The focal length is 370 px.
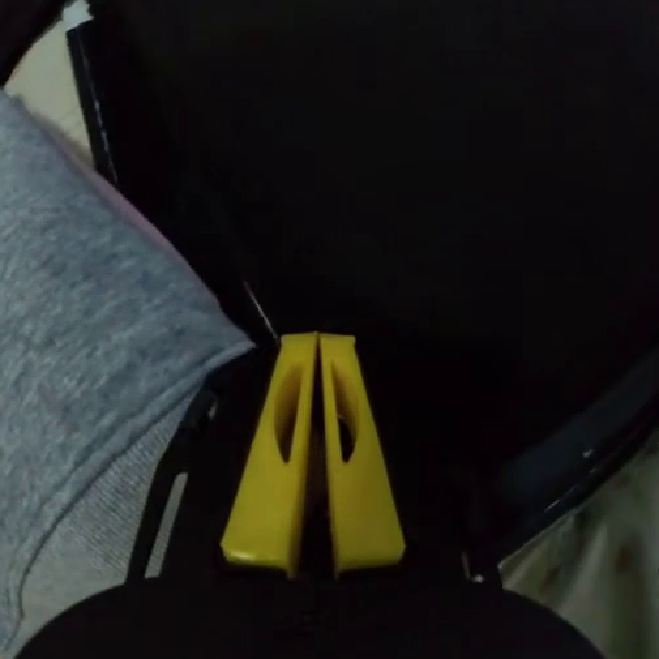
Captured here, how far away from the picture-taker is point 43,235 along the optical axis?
0.11 metres

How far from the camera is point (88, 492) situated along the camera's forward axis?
97 mm

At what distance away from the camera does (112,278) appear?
118 millimetres

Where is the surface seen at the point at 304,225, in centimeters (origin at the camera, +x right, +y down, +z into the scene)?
(-1.2, -5.2, 18.0)

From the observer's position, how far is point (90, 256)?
0.12 meters

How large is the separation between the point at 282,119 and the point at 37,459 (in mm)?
194

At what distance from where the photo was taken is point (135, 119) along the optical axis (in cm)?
18.8

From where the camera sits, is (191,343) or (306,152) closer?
(191,343)

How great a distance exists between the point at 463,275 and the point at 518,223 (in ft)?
0.14

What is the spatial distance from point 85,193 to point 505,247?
204mm

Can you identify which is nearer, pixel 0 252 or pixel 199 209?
pixel 0 252

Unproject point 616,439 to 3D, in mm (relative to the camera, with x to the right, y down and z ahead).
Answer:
(174, 66, 176)

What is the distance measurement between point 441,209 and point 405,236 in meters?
0.03

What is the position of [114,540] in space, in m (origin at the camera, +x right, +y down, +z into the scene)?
(-0.072, 0.071, 0.099)

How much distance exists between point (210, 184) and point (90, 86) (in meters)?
0.14

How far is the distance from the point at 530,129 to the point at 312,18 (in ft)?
0.49

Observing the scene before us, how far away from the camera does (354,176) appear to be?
0.18 metres

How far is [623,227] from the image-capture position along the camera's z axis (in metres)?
0.17

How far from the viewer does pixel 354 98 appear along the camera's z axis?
7.05 inches

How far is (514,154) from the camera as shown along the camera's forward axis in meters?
0.18
